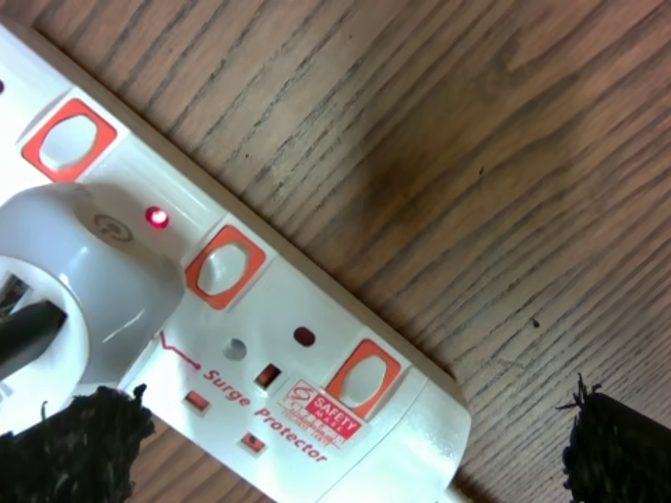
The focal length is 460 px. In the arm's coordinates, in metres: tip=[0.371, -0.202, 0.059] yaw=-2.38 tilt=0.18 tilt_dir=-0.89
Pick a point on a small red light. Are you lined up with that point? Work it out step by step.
Small red light: at (157, 217)
Going straight down, the gripper lands at: (357, 324)
Offset right in the picture ≈ -0.057 m
Offset up in the picture ≈ 0.034 m
Picture right, in the arm's axes = (cos(yaw), sin(yaw)) = (cos(-2.38), sin(-2.38)) = (-0.724, -0.690)
Picture up, in the arm's axes = (-sin(yaw), cos(yaw)) = (0.690, -0.724)
Move = offset right × picture right + offset up × picture up = -0.057 × (-0.724, -0.690) + 0.034 × (0.690, -0.724) = (0.065, 0.015) m
New position = tip + move = (0.371, -0.202) + (0.065, 0.015) = (0.436, -0.187) m
Distance to move = √(0.065² + 0.015²) = 0.067 m
Lined up (within 0.02 m)? 0.067 ≥ 0.02, so no
